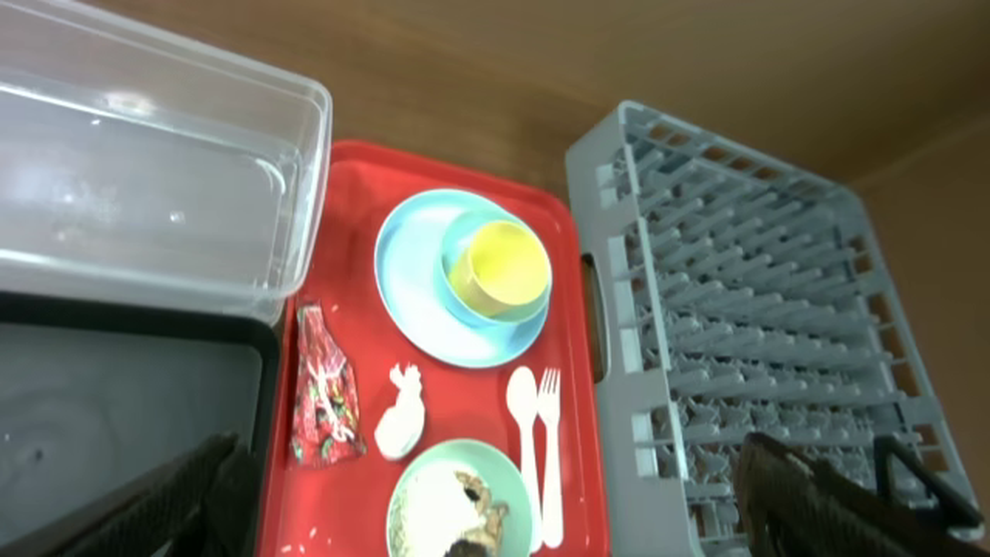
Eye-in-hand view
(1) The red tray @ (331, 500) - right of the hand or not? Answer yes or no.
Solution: No
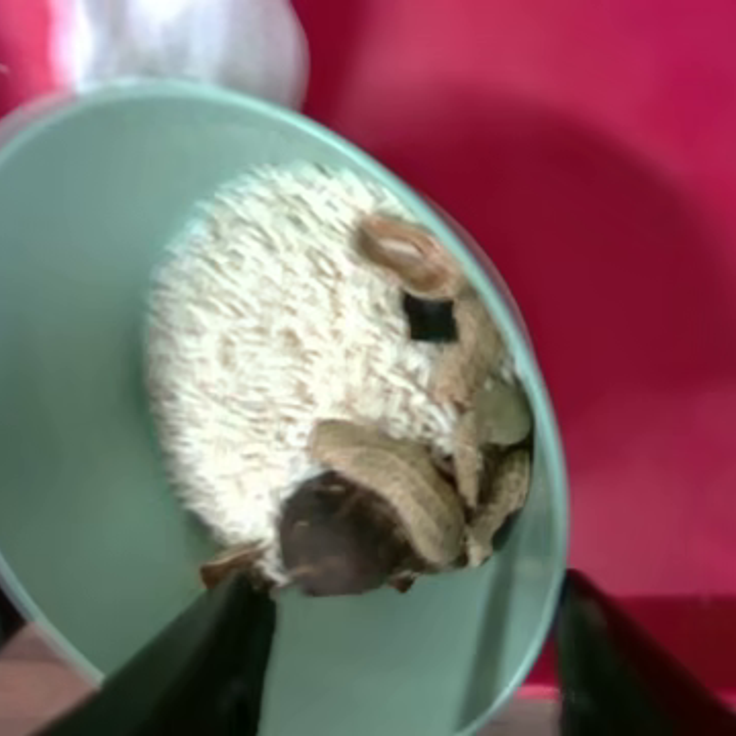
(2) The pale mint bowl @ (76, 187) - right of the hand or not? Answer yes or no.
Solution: No
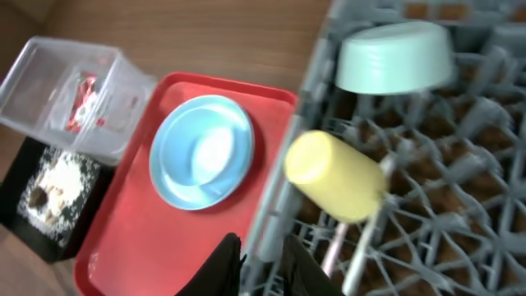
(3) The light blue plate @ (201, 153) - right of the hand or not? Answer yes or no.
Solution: No
